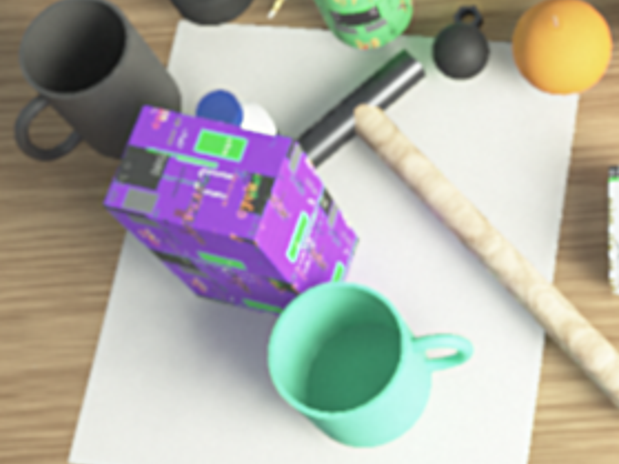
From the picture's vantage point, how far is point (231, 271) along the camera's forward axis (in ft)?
3.311

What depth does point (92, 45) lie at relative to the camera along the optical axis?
1160 millimetres

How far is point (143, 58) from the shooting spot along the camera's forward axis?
1099 mm

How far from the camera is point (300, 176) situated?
0.962 metres

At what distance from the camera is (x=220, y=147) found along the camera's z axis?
37.33 inches

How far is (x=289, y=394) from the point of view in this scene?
993mm

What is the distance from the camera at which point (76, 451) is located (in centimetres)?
109.4

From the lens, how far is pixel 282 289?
1.010m
